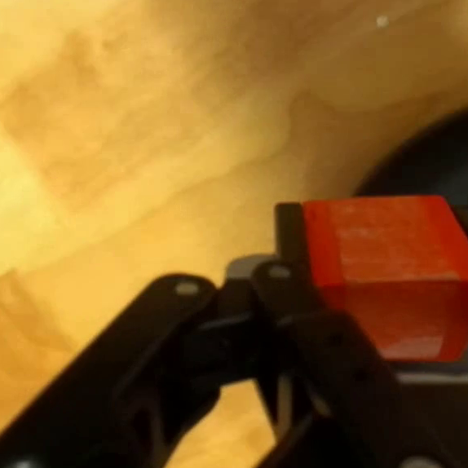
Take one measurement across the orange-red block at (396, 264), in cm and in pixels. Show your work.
Real span: about 4.1 cm
Opposite edges: (394, 197), (400, 362)
Apparent span = sqrt((400 - 394)^2 + (362 - 197)^2) = 165 px
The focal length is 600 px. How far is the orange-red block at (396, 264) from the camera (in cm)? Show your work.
Depth = focal length * real span / apparent span = 600 * 4.1 / 165 = 14.9 cm
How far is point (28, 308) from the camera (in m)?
0.318
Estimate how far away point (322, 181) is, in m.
0.274
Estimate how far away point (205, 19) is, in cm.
25.8
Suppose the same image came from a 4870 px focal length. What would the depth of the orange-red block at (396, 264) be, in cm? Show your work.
Depth = focal length * real span / apparent span = 4870 * 4.1 / 165 = 121.0 cm
